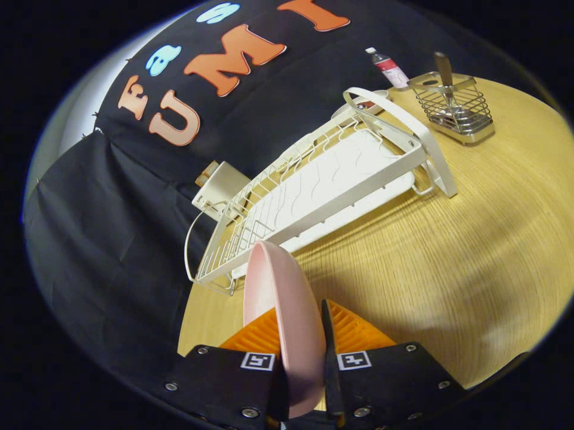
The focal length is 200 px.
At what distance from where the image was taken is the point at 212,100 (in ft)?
2.036

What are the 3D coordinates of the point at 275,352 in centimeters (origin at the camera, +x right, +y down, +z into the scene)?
(-0.7, 7.6, 7.3)

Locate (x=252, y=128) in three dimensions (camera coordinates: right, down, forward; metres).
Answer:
(-0.148, -0.409, 0.724)

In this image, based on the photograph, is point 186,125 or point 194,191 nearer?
point 186,125

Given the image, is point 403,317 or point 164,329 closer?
point 403,317

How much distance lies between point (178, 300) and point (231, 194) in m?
0.704

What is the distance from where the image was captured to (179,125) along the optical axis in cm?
70.8

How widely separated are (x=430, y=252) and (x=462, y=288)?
57 mm

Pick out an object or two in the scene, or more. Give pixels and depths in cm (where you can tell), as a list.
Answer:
- white wire dish rack [329, 179]
- round plate [284, 310]
- desk [455, 257]: 12.5 cm
- metal mesh basket [458, 110]
- spoon [445, 71]

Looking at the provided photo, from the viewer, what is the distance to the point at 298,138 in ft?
2.430

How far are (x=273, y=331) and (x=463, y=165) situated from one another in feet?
0.950

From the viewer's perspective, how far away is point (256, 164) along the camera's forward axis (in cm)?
86.3

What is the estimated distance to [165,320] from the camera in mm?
702

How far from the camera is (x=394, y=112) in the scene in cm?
12.5

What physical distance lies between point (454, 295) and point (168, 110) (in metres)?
1.071

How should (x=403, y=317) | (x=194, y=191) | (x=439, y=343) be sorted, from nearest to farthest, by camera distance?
(x=439, y=343) → (x=403, y=317) → (x=194, y=191)

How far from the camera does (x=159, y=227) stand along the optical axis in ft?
2.736

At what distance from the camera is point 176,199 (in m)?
0.923
